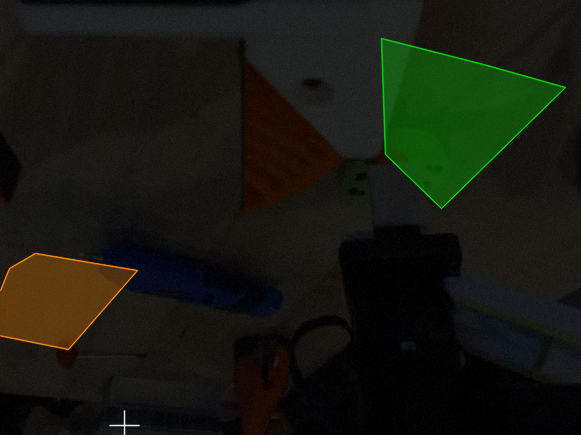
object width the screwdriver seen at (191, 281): 46 millimetres.
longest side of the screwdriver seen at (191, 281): 206 millimetres.
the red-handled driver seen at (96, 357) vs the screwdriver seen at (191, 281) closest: The screwdriver.
